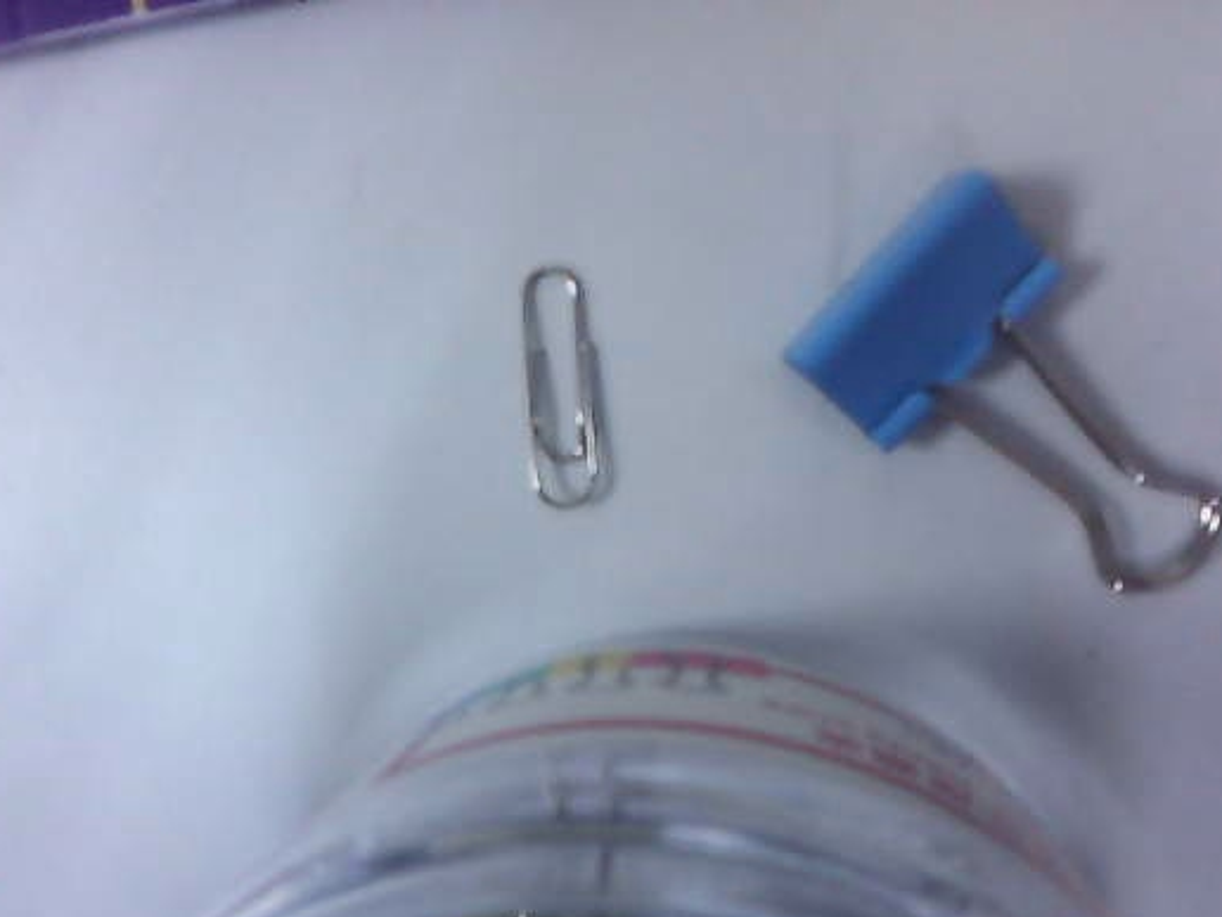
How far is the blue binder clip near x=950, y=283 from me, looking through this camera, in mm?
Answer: 111
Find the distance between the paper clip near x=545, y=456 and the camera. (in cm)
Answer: 12.8
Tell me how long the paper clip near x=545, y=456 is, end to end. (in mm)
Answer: 28
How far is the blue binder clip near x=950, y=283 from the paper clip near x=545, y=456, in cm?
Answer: 4.8
